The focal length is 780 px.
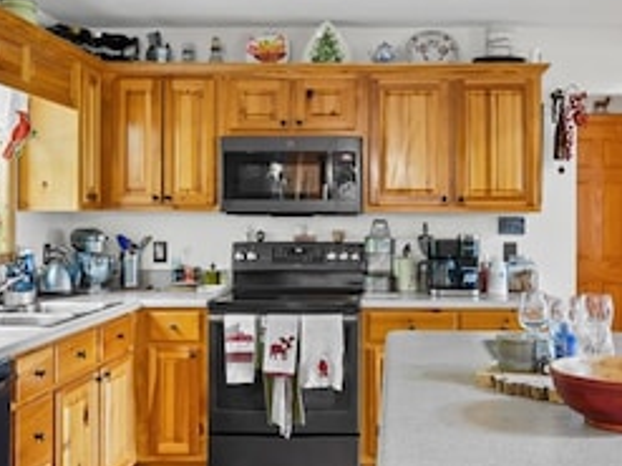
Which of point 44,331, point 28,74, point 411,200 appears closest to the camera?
point 44,331

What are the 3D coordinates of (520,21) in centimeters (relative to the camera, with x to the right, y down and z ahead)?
(121, -122, 435)

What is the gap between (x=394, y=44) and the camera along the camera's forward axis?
14.8ft

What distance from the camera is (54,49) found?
3.79 meters

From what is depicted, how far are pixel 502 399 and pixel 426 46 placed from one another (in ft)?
9.95

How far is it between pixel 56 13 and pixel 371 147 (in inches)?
76.1

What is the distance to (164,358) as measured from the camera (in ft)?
13.2

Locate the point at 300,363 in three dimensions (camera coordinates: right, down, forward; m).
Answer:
(-0.04, 0.64, 3.85)

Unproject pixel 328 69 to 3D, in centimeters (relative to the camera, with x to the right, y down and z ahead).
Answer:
(11, -89, 424)

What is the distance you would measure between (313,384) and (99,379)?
0.99 meters

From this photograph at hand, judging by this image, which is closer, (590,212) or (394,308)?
(394,308)

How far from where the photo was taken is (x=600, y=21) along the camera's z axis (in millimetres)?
4289

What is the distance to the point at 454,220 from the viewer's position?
451 cm

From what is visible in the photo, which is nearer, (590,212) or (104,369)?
(104,369)

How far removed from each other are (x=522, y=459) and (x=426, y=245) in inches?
124

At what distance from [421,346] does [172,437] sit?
78.9 inches

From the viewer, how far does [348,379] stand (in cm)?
388

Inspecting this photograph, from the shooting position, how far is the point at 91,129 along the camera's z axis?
4.25 metres

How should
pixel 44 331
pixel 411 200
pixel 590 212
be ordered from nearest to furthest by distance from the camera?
pixel 44 331 → pixel 411 200 → pixel 590 212

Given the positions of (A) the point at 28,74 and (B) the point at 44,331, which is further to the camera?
(A) the point at 28,74

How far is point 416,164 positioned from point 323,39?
0.87 metres

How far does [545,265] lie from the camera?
445 centimetres

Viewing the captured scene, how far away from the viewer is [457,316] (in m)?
3.89
